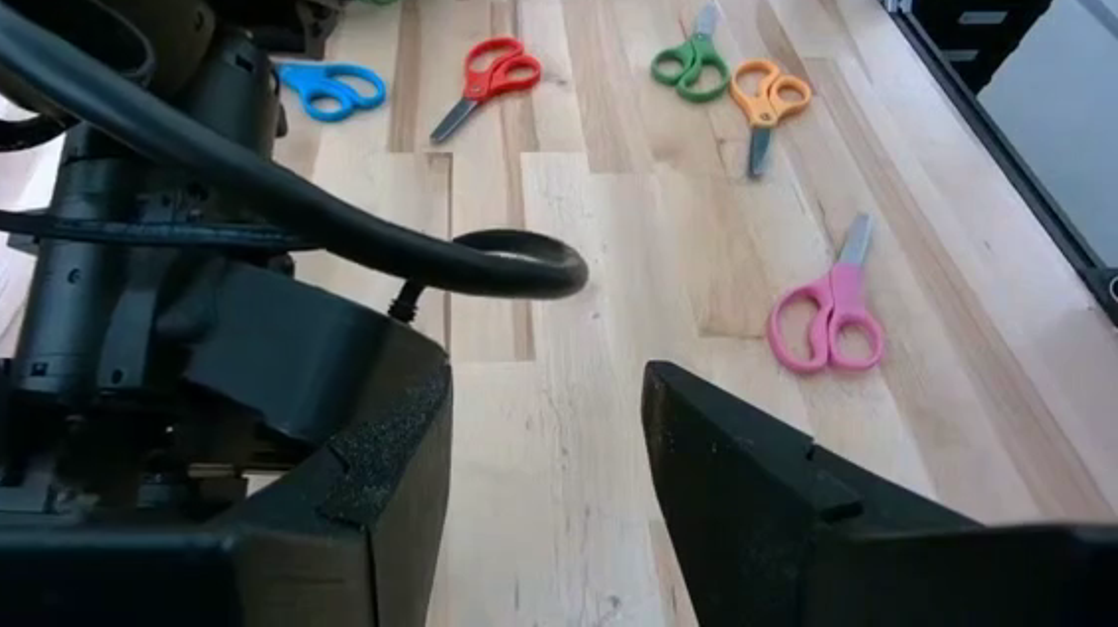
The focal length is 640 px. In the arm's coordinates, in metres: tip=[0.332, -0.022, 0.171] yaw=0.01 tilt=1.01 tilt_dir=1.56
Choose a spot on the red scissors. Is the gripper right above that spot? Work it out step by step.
Red scissors: at (513, 74)
Going straight down, the gripper lands at: (508, 605)
Offset right in the image ≈ 0.012 m
Offset up in the image ≈ 0.353 m
Image right, in the arm's axes = (cos(yaw), sin(yaw)) = (cos(0.01), sin(0.01)) = (1.000, 0.010)
Image up, in the arm's axes = (-sin(yaw), cos(yaw)) = (-0.010, 1.000)
Move = offset right × image right + offset up × image up = 0.012 × (1.000, 0.010) + 0.353 × (-0.010, 1.000) = (0.008, 0.353) m
Goal = tip + move = (0.332, -0.022) + (0.008, 0.353) = (0.340, 0.331) m
Distance to move = √(0.008² + 0.353²) = 0.353 m
Lined up (within 0.02 m)? 0.353 ≥ 0.02, so no
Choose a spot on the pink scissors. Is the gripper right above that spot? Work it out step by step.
Pink scissors: at (834, 289)
Going straight down, the gripper lands at: (508, 605)
Offset right in the image ≈ 0.182 m
Offset up in the image ≈ 0.155 m
Image right, in the arm's axes = (cos(yaw), sin(yaw)) = (cos(0.01), sin(0.01)) = (1.000, 0.010)
Image up, in the arm's axes = (-sin(yaw), cos(yaw)) = (-0.010, 1.000)
Move = offset right × image right + offset up × image up = 0.182 × (1.000, 0.010) + 0.155 × (-0.010, 1.000) = (0.180, 0.157) m
Goal = tip + move = (0.332, -0.022) + (0.180, 0.157) = (0.512, 0.135) m
Distance to move = √(0.180² + 0.157²) = 0.239 m
Lined up (within 0.02 m)? 0.239 ≥ 0.02, so no
